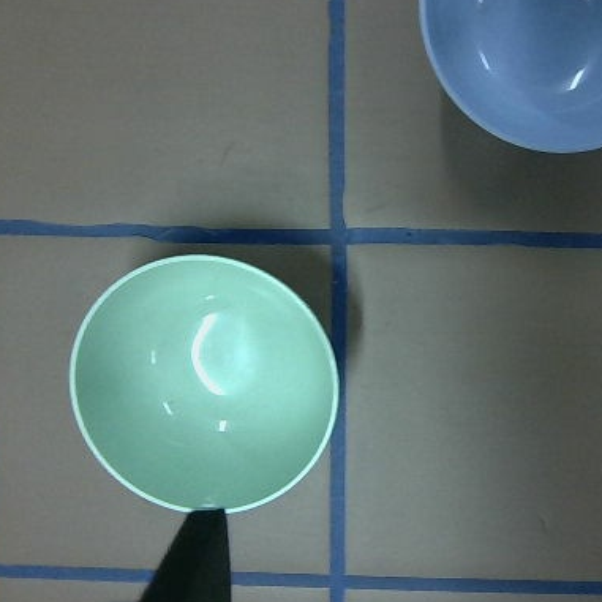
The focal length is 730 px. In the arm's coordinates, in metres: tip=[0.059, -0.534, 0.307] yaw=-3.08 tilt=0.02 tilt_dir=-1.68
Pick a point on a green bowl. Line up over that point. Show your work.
Green bowl: pixel (204, 383)
Where the gripper would land: (411, 302)
Gap right in the image: about -0.135 m
Gap up in the image: about -0.049 m
Image right, in the arm's axes = (cos(yaw), sin(yaw)) = (cos(-3.08), sin(-3.08)) = (-0.998, -0.062)
Image up, in the arm's axes = (-sin(yaw), cos(yaw)) = (0.062, -0.998)
Move = gap right * image right + gap up * image up = -0.135 * (-0.998, -0.062) + (-0.049) * (0.062, -0.998) = (0.132, 0.057) m
New position = tip + move = (0.059, -0.534) + (0.132, 0.057) = (0.191, -0.477) m
Length of the move = sqrt(0.132^2 + 0.057^2) = 0.144 m
Lined up to begin with (within 0.02 m)? 0.144 >= 0.02, so no
